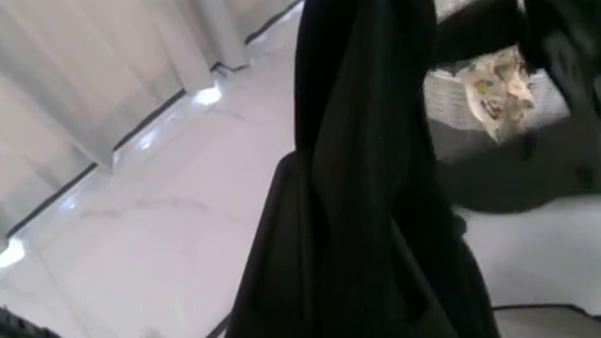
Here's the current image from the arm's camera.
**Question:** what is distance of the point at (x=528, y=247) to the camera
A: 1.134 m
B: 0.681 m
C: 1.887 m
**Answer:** A: 1.134 m

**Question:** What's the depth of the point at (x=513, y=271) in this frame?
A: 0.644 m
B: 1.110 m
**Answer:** B: 1.110 m

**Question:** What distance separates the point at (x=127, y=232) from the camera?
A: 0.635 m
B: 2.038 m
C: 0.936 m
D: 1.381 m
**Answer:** D: 1.381 m

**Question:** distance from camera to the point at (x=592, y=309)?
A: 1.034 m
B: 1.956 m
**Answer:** A: 1.034 m

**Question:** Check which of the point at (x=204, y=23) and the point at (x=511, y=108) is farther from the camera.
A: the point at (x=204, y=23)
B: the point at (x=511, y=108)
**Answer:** A: the point at (x=204, y=23)

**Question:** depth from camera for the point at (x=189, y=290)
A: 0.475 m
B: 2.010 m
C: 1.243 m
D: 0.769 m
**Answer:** C: 1.243 m

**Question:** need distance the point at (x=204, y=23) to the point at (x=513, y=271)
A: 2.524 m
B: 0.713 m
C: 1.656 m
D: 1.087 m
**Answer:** D: 1.087 m

